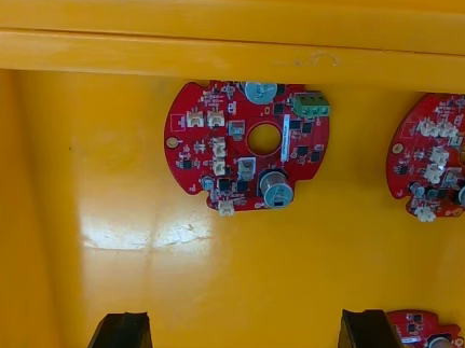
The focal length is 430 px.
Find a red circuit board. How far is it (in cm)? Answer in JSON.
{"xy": [191, 158], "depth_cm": 23.3}
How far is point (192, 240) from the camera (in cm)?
27.3
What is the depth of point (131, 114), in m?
0.24
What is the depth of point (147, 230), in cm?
26.9
